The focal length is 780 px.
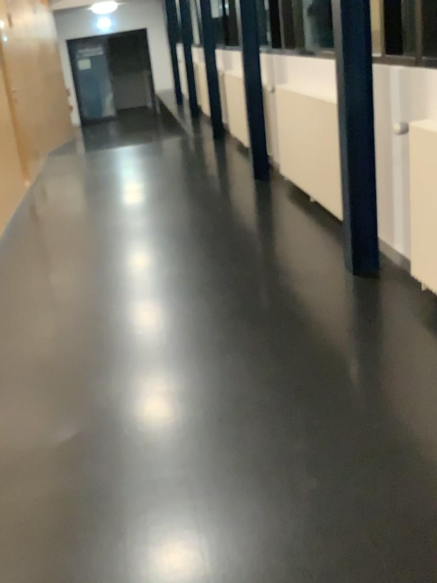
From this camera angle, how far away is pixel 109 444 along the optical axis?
2.87 meters

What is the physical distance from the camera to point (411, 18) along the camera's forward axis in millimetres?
3829

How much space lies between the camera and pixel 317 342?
3.58 m

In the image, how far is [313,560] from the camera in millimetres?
2115

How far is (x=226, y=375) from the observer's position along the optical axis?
3343 millimetres

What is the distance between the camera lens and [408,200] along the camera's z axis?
3.58 metres

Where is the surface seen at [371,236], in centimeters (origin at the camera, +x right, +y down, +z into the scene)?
(84, -30, 437)

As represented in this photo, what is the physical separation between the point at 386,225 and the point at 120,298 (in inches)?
61.2

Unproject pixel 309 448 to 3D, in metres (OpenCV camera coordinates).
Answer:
(0.31, 0.54, 2.69)

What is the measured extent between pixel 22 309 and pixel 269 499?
251cm

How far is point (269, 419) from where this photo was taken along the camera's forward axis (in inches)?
115

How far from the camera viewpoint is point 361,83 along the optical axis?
13.7 feet

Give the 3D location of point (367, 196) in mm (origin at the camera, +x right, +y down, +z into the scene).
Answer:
(801, -506, 4298)

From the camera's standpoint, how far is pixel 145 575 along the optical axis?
6.95 feet
